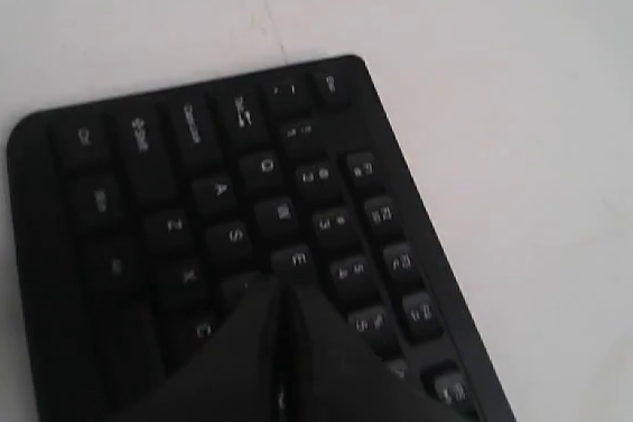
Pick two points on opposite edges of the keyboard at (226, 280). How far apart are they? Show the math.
Actual size ≈ 14.2 cm
Edges: (23, 312), (441, 247)
Apparent size = √((441 − 23)² + (312 − 247)²) = 423 px
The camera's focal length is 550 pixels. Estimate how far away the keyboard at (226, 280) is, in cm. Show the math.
Distance = focal length × actual size ÷ apparent size = 550 × 14.2 ÷ 423 = 18.5 cm
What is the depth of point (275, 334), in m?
0.092
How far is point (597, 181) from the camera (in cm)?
25.2
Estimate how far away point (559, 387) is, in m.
0.216
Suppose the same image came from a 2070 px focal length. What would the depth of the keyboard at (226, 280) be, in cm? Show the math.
Distance = focal length × actual size ÷ apparent size = 2070 × 14.2 ÷ 423 = 69.5 cm
